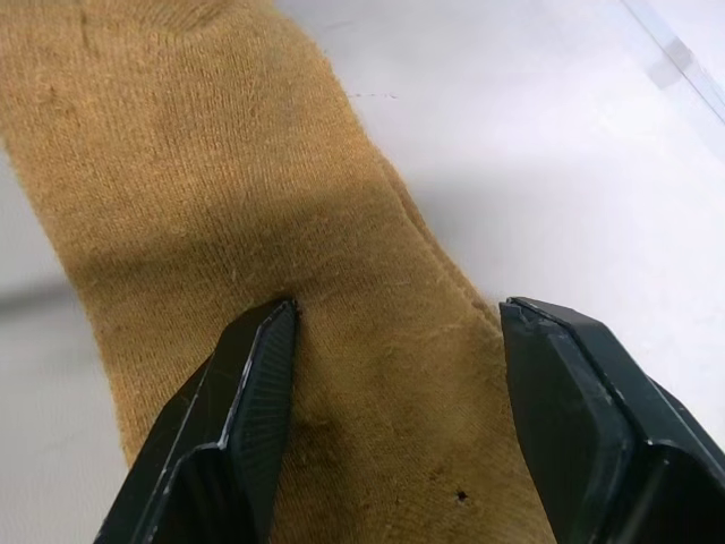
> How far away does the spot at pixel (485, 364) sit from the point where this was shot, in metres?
0.098
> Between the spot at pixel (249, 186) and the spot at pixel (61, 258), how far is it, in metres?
0.040
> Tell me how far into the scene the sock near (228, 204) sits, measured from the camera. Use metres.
0.097
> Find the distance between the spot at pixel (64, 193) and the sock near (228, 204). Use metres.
0.033
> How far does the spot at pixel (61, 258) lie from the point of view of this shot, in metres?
0.090
